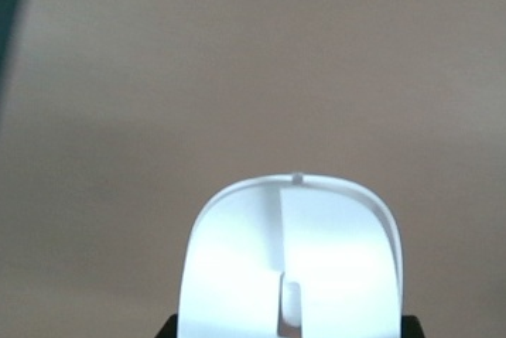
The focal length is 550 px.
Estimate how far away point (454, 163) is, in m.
0.383
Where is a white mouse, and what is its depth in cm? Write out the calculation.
Location: (291, 333)
Opposite edges: (178, 330), (399, 330)
Size in pixels = 399 - 178 = 221 px
True size ≈ 5.3 cm
Depth = focal length * true size / size in pixels = 550 * 5.3 / 221 = 13.2 cm
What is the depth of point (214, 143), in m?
0.368
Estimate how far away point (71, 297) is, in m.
0.374
